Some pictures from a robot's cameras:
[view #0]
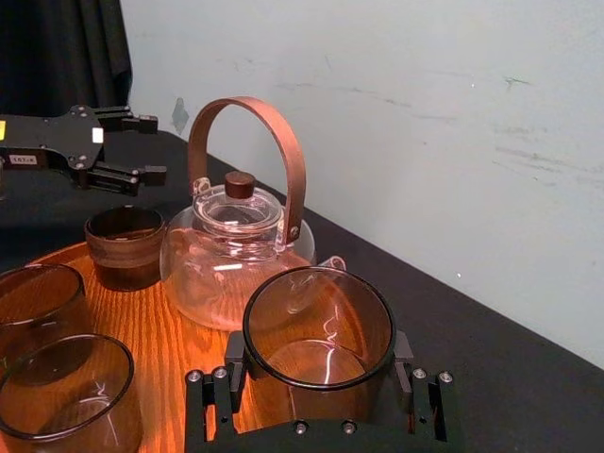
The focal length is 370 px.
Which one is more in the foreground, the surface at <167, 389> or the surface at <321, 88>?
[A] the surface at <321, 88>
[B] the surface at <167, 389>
[B]
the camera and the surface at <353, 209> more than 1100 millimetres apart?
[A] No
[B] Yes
[A]
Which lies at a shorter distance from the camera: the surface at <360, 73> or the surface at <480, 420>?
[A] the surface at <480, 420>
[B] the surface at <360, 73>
[A]
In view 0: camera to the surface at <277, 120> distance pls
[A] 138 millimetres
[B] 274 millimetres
[B]
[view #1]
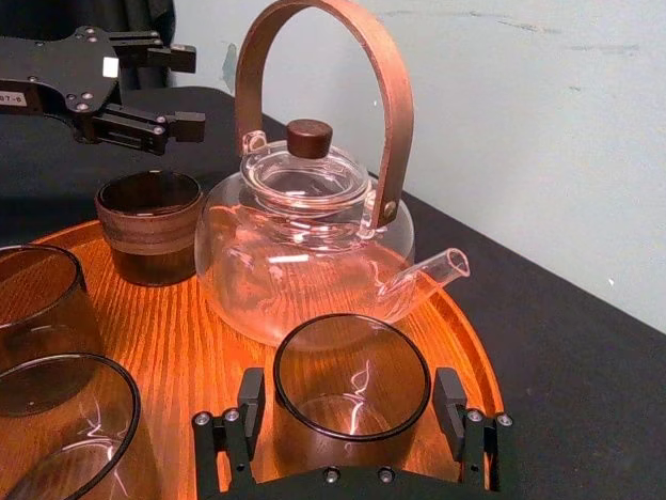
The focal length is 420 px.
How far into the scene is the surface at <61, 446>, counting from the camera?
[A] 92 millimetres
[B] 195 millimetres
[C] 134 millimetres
[B]
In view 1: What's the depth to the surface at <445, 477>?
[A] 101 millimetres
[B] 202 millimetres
[B]
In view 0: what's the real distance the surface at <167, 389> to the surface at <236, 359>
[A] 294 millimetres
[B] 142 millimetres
[B]
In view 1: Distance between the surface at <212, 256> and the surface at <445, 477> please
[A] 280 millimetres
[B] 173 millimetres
[B]
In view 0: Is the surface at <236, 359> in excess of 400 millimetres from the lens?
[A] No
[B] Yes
[A]
